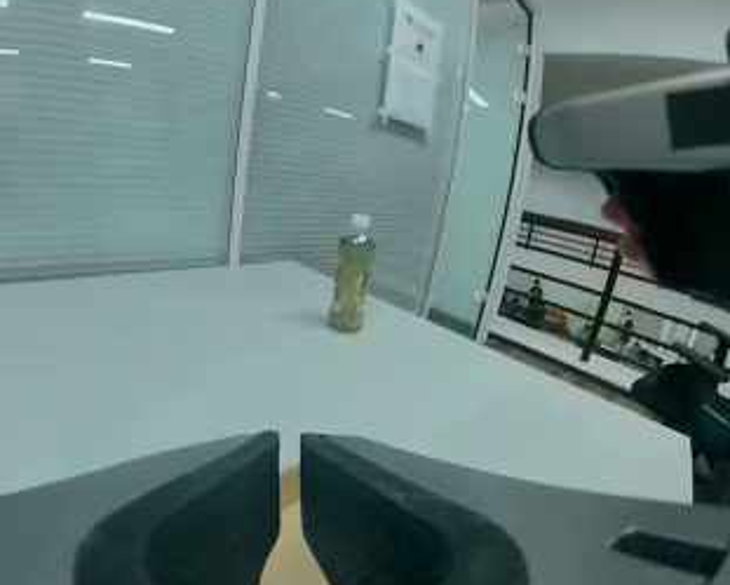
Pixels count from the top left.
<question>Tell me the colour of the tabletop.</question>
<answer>The tabletop is white.</answer>
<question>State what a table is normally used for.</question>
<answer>Putting things on or working at</answer>
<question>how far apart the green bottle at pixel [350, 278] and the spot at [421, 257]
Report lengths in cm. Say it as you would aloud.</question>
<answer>One hundred seven centimetres</answer>
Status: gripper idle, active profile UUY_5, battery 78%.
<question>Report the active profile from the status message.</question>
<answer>UUY_5</answer>
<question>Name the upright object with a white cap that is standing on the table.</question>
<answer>A plastic bottle</answer>
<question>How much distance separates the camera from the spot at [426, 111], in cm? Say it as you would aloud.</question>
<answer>One hundred thirty-three centimetres</answer>
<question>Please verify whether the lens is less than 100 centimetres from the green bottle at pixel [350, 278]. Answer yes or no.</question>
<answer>Yes</answer>
